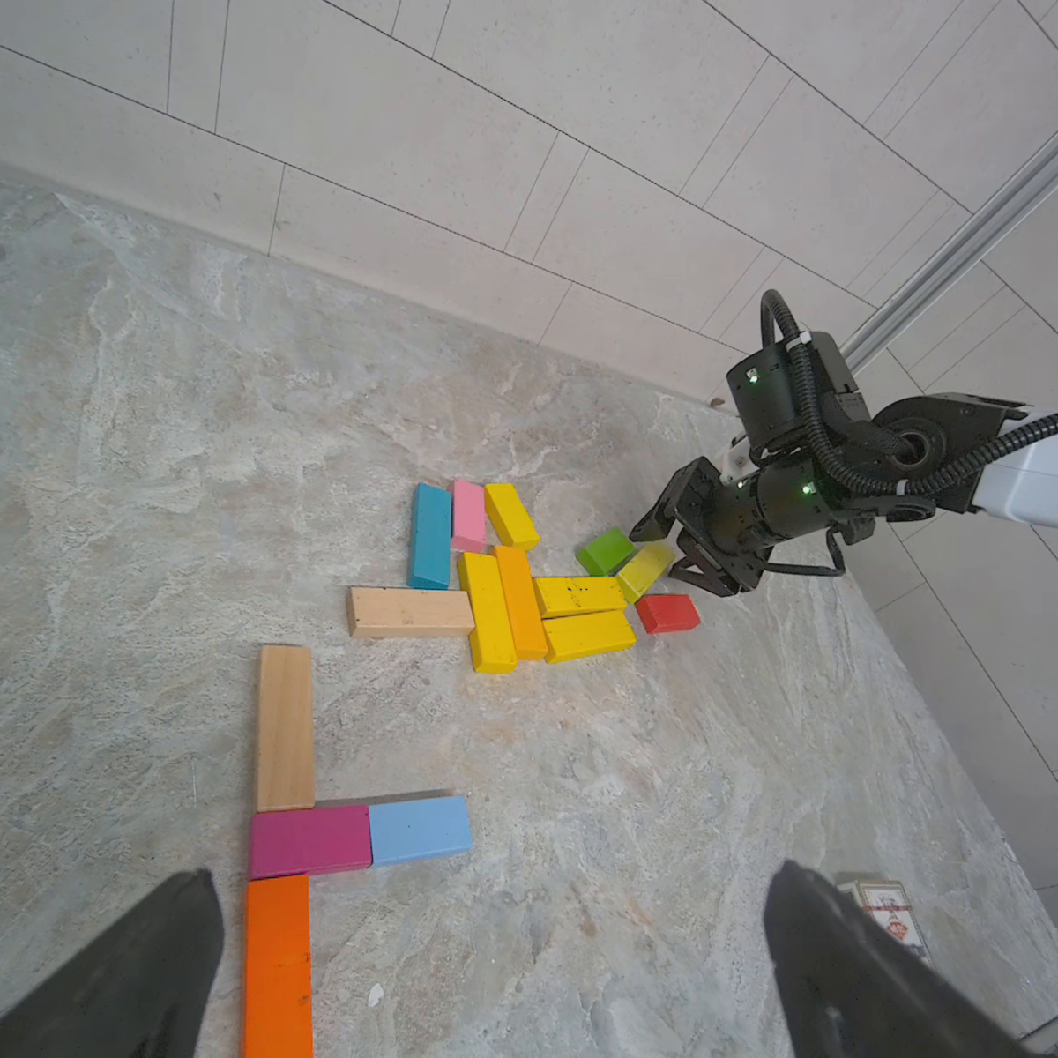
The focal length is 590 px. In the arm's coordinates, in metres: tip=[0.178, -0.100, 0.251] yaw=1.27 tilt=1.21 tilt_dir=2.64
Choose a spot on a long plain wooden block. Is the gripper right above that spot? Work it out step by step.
Long plain wooden block: pixel (286, 729)
Where the gripper would land: (252, 1009)
Gap right in the picture ~ -0.012 m, after correcting for the viewing angle (in raw pixels, the point is right of the landing spot)
Gap up in the picture ~ 0.115 m
Picture right, in the arm's axes = (cos(yaw), sin(yaw)) = (cos(1.27), sin(1.27)) = (0.296, 0.955)
Picture up, in the arm's axes = (-sin(yaw), cos(yaw)) = (-0.955, 0.296)
Move = gap right * picture right + gap up * picture up = -0.012 * (0.296, 0.955) + 0.115 * (-0.955, 0.296) = (-0.113, 0.023) m
New position = tip + move = (0.178, -0.100) + (-0.113, 0.023) = (0.065, -0.077) m
Distance to move = sqrt((-0.113)**2 + 0.023**2) = 0.115 m
Lined up (within 0.02 m)? 0.115 >= 0.02, so no
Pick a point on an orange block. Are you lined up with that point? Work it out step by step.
Orange block: pixel (279, 962)
Where the gripper would land: (252, 1009)
Gap right in the picture ~ 0.008 m
Gap up in the picture ~ 0.016 m
Picture right, in the arm's axes = (cos(yaw), sin(yaw)) = (cos(1.27), sin(1.27)) = (0.296, 0.955)
Picture up, in the arm's axes = (-sin(yaw), cos(yaw)) = (-0.955, 0.296)
Move = gap right * picture right + gap up * picture up = 0.008 * (0.296, 0.955) + 0.016 * (-0.955, 0.296) = (-0.013, 0.012) m
New position = tip + move = (0.178, -0.100) + (-0.013, 0.012) = (0.165, -0.088) m
Distance to move = sqrt((-0.013)**2 + 0.012**2) = 0.018 m
Lined up (within 0.02 m)? 0.018 < 0.02, so yes
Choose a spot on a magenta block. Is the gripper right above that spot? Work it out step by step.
Magenta block: pixel (311, 840)
Where the gripper would land: (252, 1009)
Gap right in the picture ~ 0.012 m
Gap up in the picture ~ 0.065 m
Picture right, in the arm's axes = (cos(yaw), sin(yaw)) = (cos(1.27), sin(1.27)) = (0.296, 0.955)
Picture up, in the arm's axes = (-sin(yaw), cos(yaw)) = (-0.955, 0.296)
Move = gap right * picture right + gap up * picture up = 0.012 * (0.296, 0.955) + 0.065 * (-0.955, 0.296) = (-0.059, 0.031) m
New position = tip + move = (0.178, -0.100) + (-0.059, 0.031) = (0.119, -0.069) m
Distance to move = sqrt((-0.059)**2 + 0.031**2) = 0.067 m
Lined up (within 0.02 m)? 0.067 >= 0.02, so no
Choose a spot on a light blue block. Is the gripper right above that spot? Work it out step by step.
Light blue block: pixel (420, 829)
Where the gripper would land: (252, 1009)
Gap right in the picture ~ 0.068 m
Gap up in the picture ~ 0.077 m
Picture right, in the arm's axes = (cos(yaw), sin(yaw)) = (cos(1.27), sin(1.27)) = (0.296, 0.955)
Picture up, in the arm's axes = (-sin(yaw), cos(yaw)) = (-0.955, 0.296)
Move = gap right * picture right + gap up * picture up = 0.068 * (0.296, 0.955) + 0.077 * (-0.955, 0.296) = (-0.053, 0.088) m
New position = tip + move = (0.178, -0.100) + (-0.053, 0.088) = (0.125, -0.012) m
Distance to move = sqrt((-0.053)**2 + 0.088**2) = 0.103 m
Lined up (within 0.02 m)? 0.103 >= 0.02, so no
